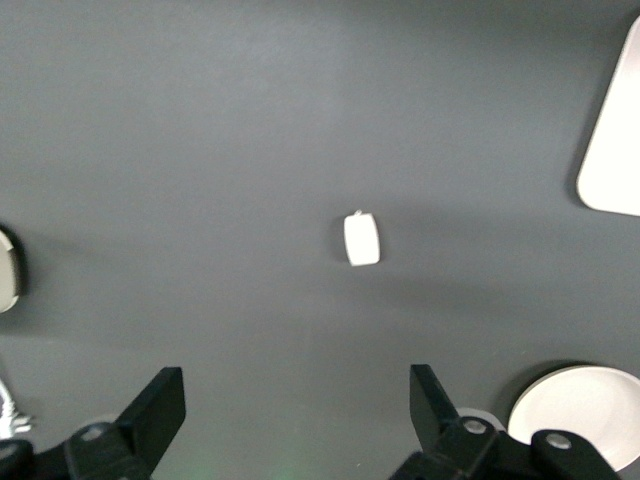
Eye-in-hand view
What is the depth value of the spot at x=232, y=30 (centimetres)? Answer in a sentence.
The spot at x=232, y=30 has a depth from the camera of 43.4 cm.
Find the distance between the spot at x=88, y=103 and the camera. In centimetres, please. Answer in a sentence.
The depth at the spot at x=88, y=103 is 46.5 cm.
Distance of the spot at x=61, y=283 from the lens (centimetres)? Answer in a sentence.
The camera is separated from the spot at x=61, y=283 by 54.3 cm.
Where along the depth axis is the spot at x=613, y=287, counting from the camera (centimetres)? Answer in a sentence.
The spot at x=613, y=287 lies at roughly 50.2 cm from the camera.
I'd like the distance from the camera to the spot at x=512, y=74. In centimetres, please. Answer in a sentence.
From where the picture was taken, the spot at x=512, y=74 is about 43.2 cm away.
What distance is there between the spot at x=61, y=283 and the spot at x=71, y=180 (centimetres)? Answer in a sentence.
The spot at x=71, y=180 lies at a distance from the spot at x=61, y=283 of about 15.2 cm.
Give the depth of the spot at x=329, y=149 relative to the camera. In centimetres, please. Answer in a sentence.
The spot at x=329, y=149 appears at a camera distance of 46.9 cm.
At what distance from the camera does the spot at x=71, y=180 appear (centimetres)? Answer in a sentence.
The estimated depth of the spot at x=71, y=180 from the camera is 49.6 cm.
